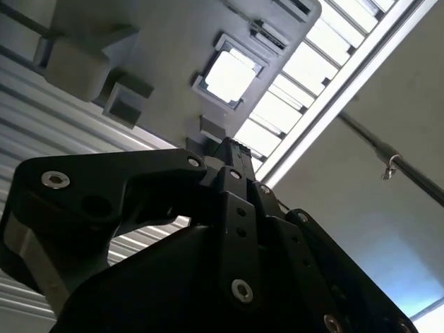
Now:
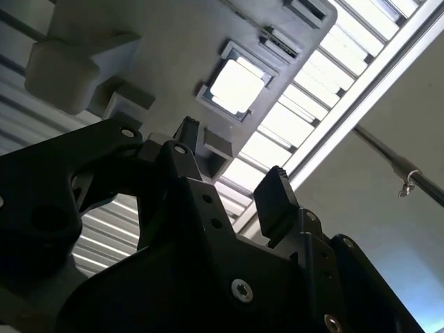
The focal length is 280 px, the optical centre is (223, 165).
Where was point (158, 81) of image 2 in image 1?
[156, 72]
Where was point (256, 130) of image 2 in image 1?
[248, 117]
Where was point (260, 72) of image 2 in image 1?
[251, 62]
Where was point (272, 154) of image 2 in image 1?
[263, 140]
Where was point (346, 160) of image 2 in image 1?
[335, 148]
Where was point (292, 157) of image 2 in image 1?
[282, 143]
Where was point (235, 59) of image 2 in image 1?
[228, 51]
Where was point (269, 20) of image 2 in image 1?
[259, 14]
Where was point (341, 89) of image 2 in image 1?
[326, 78]
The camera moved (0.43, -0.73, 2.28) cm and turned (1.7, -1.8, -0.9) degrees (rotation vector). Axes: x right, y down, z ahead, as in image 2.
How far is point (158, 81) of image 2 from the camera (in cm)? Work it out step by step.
Match in image 1: (156, 72)
Lens distortion: small
With the camera's turn undone = (156, 72) rotated by (-1.7, 1.8, 0.9) degrees = (167, 81)
Shift in x = 167 − 158 = 9 px, too small to triangulate
Depth ≈ 27.7 cm
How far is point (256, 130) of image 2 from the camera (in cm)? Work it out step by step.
Match in image 1: (248, 117)
Lens distortion: small
With the camera's turn undone = (248, 117) rotated by (-1.7, 1.8, 0.9) degrees = (257, 126)
Shift in y = 126 − 130 = -4 px, too small to triangulate
Depth ≈ 31.4 cm
